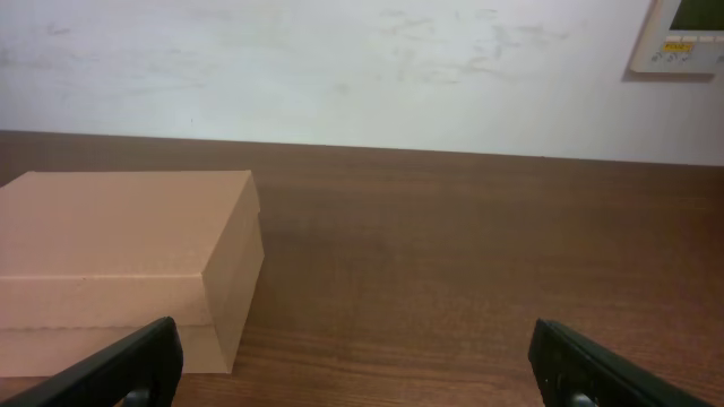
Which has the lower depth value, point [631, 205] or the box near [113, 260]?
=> The box near [113, 260], I think.
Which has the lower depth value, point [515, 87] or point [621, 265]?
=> Point [621, 265], I think.
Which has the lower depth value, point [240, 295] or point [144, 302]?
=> Point [144, 302], I think.
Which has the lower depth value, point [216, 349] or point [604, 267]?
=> Point [216, 349], I think.
